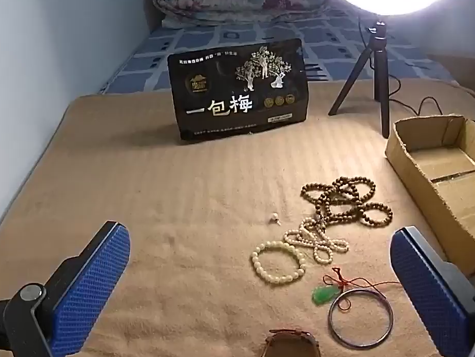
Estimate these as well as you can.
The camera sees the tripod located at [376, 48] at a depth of 513 millimeters.
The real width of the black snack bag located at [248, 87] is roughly 152 millimeters.
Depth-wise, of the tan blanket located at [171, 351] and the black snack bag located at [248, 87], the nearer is the tan blanket.
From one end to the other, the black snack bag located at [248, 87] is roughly 233 millimeters.
